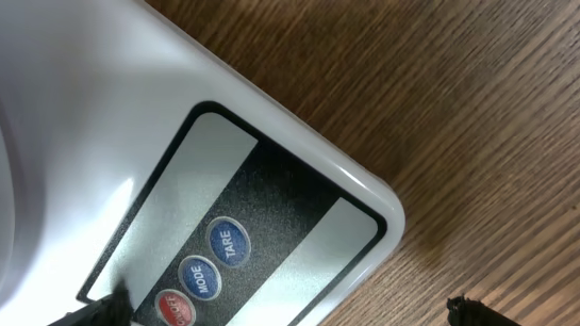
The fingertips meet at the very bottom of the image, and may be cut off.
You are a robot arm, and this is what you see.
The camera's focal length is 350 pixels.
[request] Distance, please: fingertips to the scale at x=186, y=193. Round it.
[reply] Something like 4 centimetres.
